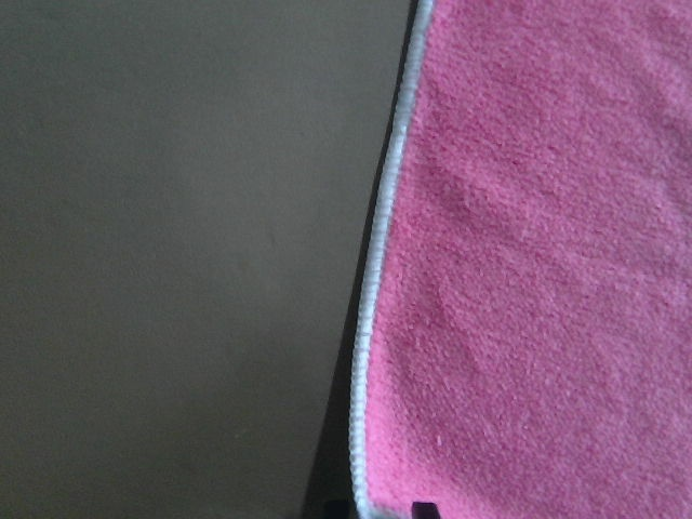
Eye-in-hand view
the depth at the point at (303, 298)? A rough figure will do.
That's 17 centimetres.
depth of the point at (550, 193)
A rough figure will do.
I'd say 18 centimetres.
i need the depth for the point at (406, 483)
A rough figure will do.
About 17 centimetres from the camera.
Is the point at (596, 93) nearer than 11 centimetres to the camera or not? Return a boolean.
False
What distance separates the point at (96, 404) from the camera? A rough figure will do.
16 centimetres.
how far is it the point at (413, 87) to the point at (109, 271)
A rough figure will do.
roughly 12 centimetres
